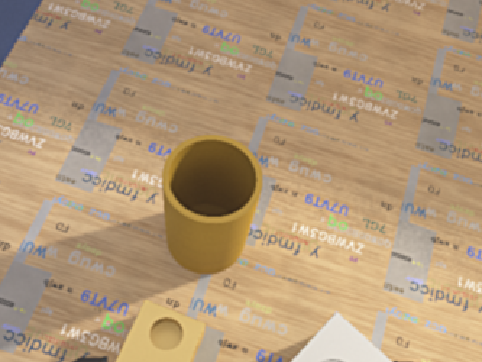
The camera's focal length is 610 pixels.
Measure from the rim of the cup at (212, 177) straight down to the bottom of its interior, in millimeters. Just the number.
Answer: 108
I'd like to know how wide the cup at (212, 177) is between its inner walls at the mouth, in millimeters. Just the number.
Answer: 66
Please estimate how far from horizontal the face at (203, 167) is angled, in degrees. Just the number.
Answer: 89
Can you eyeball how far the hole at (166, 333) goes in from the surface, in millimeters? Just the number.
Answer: 14
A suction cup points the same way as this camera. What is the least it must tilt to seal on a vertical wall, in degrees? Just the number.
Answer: 61
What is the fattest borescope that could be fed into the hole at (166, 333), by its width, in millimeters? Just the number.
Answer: 27
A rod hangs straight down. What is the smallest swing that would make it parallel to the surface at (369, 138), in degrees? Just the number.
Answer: 90
